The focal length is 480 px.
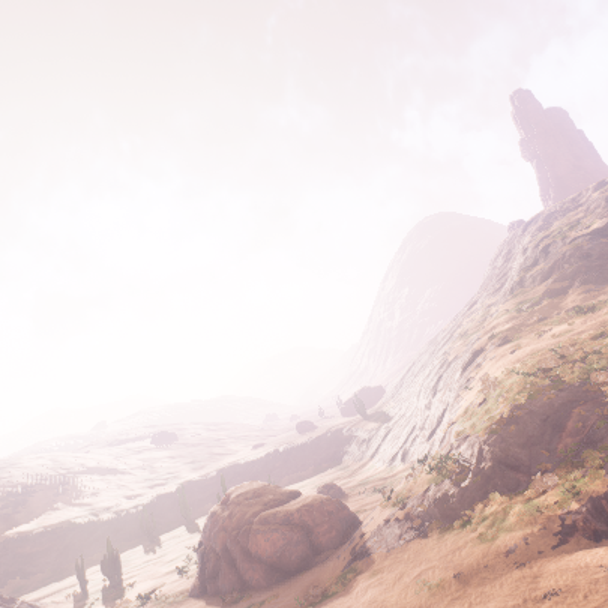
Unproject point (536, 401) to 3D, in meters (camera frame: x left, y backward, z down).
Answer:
(-13.42, -27.19, 5.48)

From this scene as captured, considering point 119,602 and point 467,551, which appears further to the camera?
point 119,602

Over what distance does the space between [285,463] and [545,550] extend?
57592 mm

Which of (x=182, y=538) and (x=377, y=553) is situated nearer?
(x=377, y=553)

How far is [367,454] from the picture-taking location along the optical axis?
204ft

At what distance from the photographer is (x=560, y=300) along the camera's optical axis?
144 feet

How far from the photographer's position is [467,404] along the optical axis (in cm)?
3253

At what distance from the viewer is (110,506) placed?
236ft

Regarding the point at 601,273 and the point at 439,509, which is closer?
the point at 439,509

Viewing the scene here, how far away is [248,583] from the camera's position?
30.1 meters

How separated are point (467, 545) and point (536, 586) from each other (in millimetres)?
4066

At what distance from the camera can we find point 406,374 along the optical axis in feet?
250

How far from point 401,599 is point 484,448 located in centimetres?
931

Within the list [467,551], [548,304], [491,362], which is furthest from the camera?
[548,304]

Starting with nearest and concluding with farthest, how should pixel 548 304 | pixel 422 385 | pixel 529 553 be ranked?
pixel 529 553
pixel 548 304
pixel 422 385

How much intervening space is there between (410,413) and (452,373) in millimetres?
11859

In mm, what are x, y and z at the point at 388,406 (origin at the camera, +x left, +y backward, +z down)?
(-12443, -70202, 14285)

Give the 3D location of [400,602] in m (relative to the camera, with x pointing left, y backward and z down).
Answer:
(-3.91, -20.07, 11.57)

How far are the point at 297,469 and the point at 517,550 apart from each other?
55314mm

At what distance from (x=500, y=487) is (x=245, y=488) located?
17.6m

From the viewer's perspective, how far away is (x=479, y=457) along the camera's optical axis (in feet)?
86.0

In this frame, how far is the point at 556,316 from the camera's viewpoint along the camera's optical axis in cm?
4074

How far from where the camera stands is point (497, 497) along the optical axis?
23548mm
